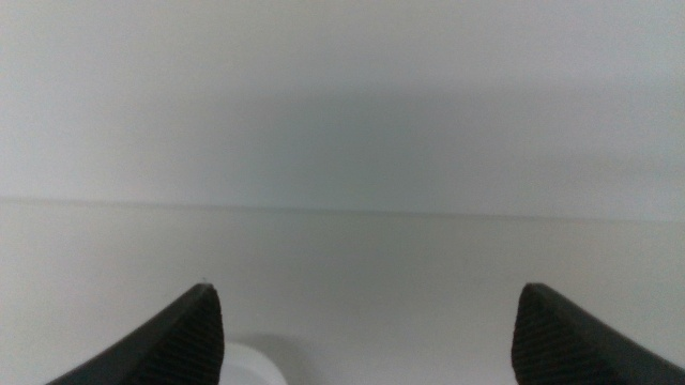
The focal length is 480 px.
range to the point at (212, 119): 558 mm.
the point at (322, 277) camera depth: 544 mm.
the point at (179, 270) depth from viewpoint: 590 mm.
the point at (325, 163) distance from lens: 568 mm.
